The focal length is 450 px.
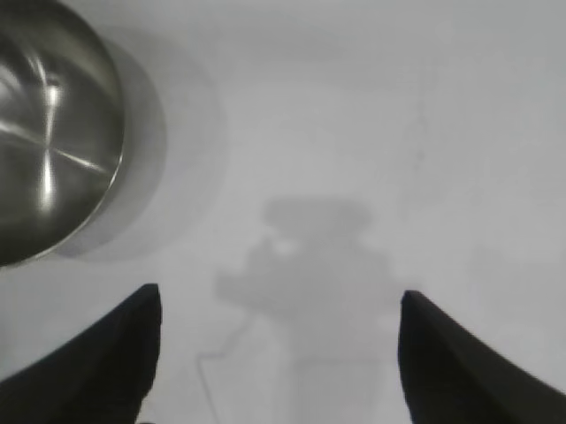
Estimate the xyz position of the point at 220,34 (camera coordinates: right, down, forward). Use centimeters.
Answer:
(-6.2, -16.1, 43.5)

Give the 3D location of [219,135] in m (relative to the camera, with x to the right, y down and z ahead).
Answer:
(-0.062, -0.063, 0.425)

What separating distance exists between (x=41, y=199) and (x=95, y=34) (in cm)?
16.2

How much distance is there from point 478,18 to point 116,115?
34.3 centimetres

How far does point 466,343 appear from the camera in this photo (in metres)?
0.095

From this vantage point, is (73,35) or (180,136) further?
(180,136)

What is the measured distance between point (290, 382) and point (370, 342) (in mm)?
78

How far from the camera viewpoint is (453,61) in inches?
16.47

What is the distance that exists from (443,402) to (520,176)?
360 mm

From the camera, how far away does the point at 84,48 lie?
380 mm

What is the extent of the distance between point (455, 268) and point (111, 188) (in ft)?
1.048

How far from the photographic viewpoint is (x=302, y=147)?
1.375 feet

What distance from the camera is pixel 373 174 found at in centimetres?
41.3

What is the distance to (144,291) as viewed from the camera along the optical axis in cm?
11.5

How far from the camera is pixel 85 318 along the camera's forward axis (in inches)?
16.31

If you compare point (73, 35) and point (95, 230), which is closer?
point (73, 35)

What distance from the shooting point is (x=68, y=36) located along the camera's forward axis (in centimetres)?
37.6

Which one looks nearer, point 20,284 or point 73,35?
point 73,35

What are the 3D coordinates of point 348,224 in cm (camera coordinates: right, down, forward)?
(5.7, 2.0, 40.9)

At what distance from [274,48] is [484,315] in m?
0.306

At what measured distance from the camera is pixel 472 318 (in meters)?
0.394
